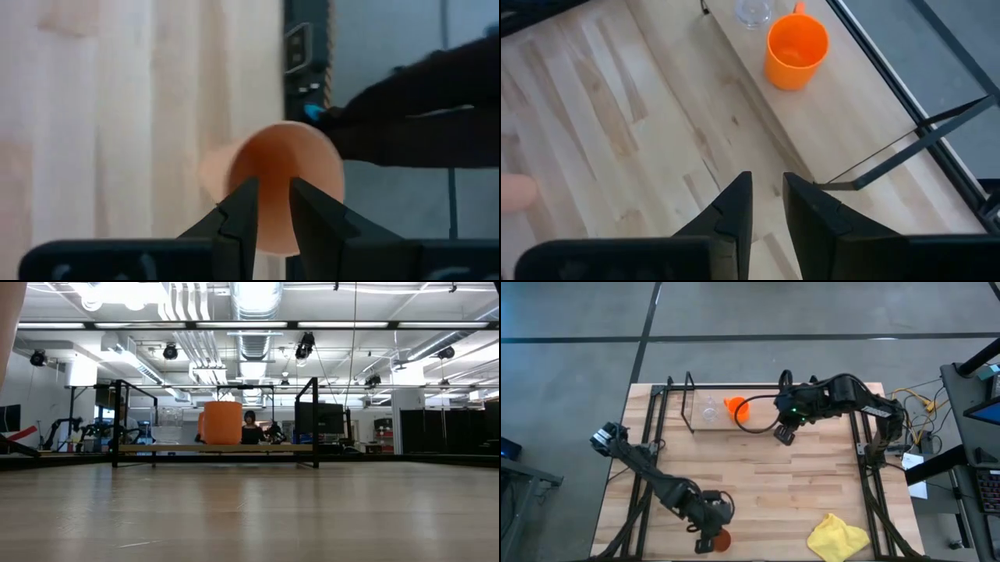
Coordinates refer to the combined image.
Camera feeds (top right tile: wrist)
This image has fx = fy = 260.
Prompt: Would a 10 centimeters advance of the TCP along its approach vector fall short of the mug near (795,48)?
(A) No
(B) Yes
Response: B

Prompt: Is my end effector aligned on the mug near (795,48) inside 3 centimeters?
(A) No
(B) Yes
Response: A

